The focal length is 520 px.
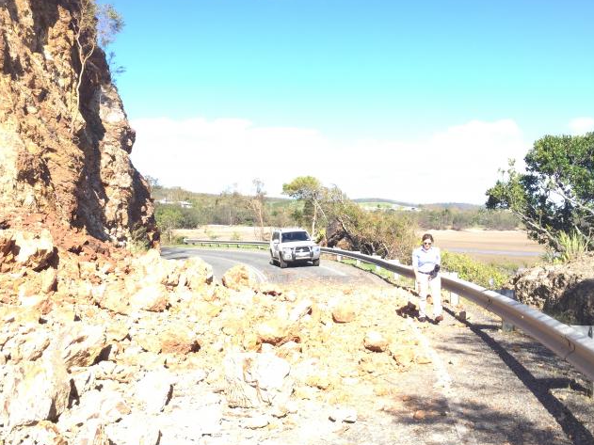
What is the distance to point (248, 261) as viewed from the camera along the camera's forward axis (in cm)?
2806

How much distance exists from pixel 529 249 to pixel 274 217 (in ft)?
110

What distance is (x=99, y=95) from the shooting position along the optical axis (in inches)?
708

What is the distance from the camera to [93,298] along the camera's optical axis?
27.9 feet

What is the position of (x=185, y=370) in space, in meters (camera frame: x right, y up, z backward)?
(-1.42, -1.89, -6.66)

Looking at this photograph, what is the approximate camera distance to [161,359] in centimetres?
678

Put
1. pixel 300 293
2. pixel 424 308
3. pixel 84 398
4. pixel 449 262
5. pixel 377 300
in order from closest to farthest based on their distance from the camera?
1. pixel 84 398
2. pixel 424 308
3. pixel 377 300
4. pixel 300 293
5. pixel 449 262

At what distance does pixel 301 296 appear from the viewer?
461 inches

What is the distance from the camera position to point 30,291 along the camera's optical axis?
307 inches

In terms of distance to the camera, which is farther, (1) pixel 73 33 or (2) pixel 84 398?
(1) pixel 73 33

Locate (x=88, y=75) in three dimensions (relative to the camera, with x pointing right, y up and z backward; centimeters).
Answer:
(-670, 471, -1647)

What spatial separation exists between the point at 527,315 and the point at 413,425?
8.38ft

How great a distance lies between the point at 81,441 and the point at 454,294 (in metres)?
8.76

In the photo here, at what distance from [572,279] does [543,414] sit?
553 cm

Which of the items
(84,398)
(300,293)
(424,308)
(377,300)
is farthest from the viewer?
(300,293)

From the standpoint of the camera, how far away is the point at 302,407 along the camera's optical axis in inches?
215

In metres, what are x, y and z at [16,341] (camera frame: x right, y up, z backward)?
(-3.33, -1.42, -6.17)

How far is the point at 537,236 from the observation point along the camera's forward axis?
2807cm

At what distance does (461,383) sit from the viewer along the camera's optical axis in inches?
234

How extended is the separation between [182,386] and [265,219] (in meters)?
67.1

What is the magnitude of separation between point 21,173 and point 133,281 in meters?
3.21

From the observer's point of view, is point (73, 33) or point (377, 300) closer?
point (377, 300)

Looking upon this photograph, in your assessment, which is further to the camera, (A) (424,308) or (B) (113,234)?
(B) (113,234)
